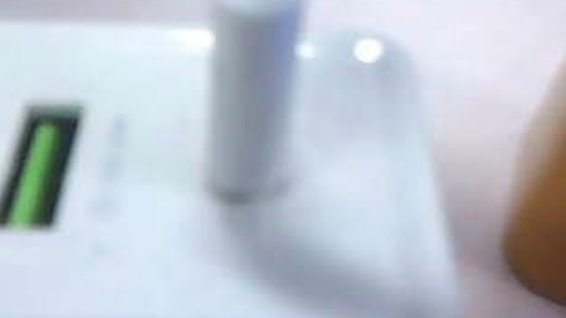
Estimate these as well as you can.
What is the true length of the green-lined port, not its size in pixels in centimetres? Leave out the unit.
1.1
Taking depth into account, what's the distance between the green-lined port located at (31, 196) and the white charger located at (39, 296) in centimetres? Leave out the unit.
0.9
